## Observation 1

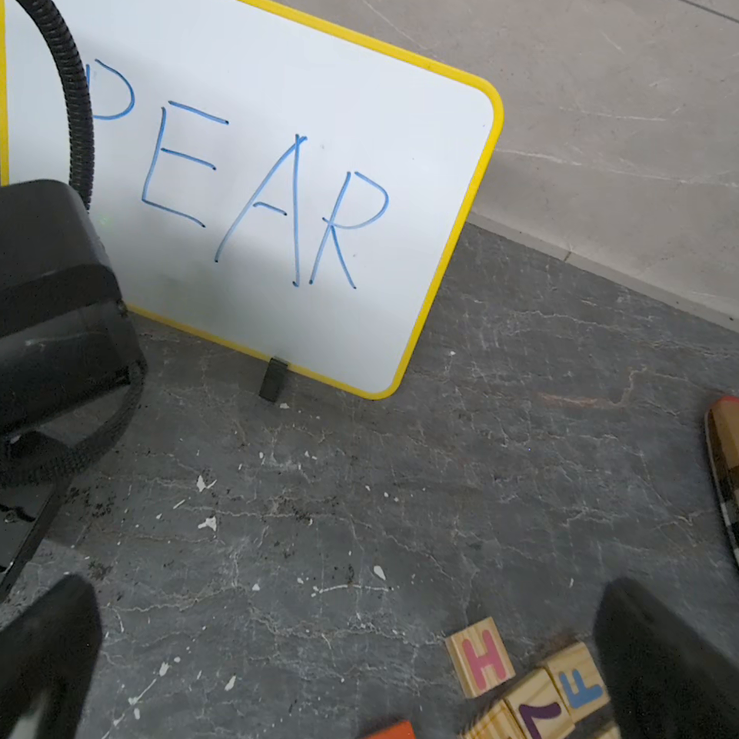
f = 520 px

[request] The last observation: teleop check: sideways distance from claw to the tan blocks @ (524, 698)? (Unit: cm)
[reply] 9.4cm to the right
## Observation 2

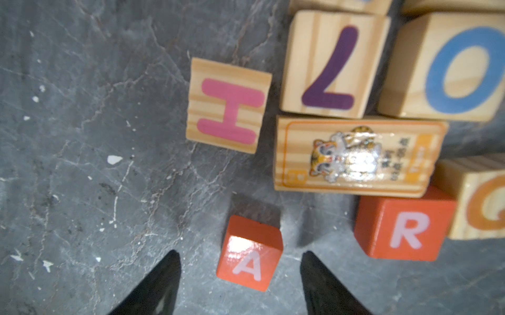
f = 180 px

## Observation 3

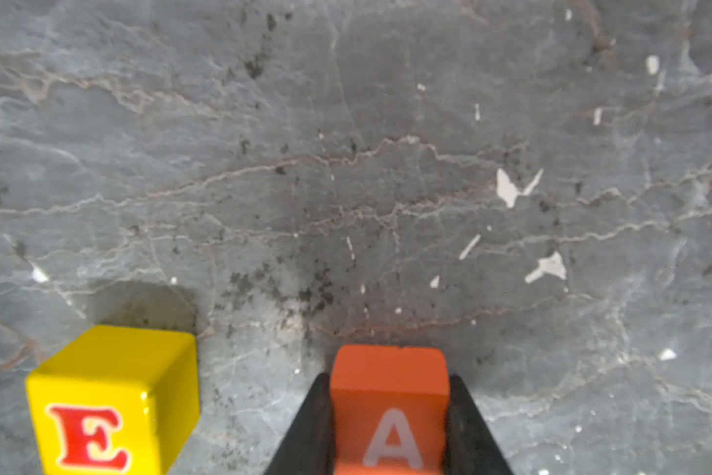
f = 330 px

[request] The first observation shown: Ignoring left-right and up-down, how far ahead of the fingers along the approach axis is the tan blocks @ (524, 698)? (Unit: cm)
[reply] roughly 10.8cm
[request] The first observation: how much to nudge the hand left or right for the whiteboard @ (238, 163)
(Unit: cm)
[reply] 7.7cm to the left
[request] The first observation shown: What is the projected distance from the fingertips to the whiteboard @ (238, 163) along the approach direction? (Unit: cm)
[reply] roughly 25.9cm
